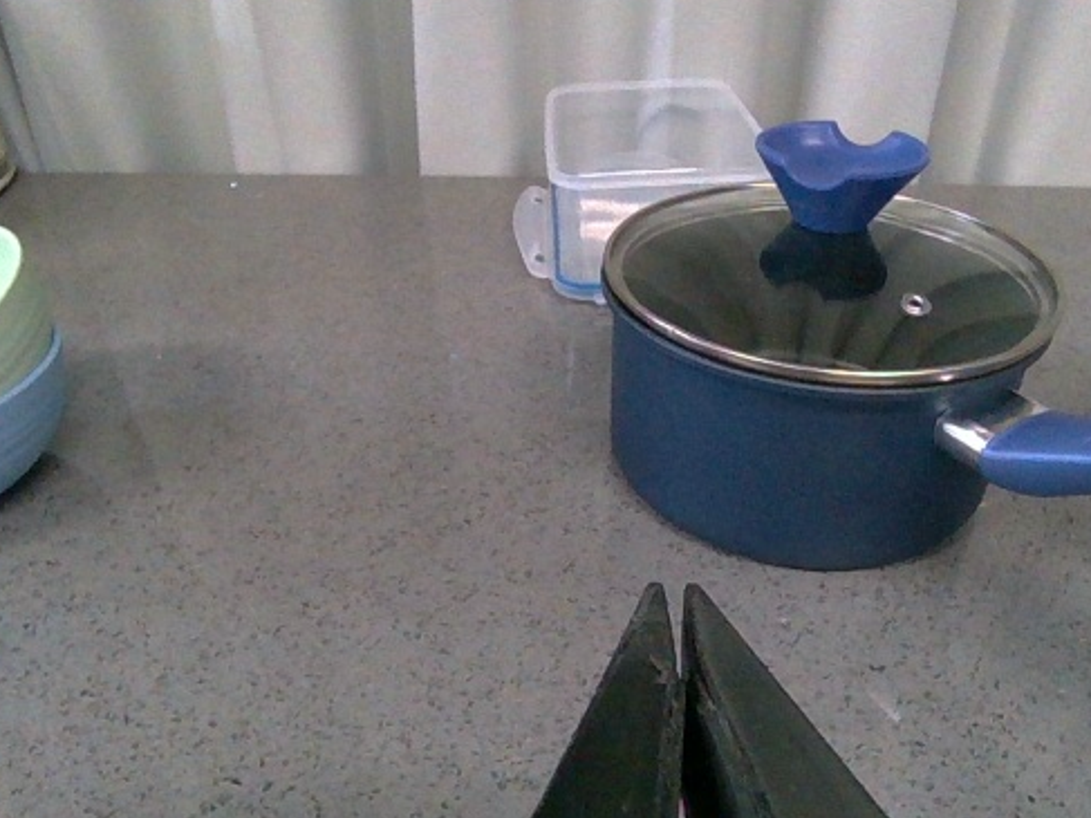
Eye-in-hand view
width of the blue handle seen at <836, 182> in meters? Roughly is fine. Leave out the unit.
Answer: 0.05
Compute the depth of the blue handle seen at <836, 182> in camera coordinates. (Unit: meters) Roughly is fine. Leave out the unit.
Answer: 0.30
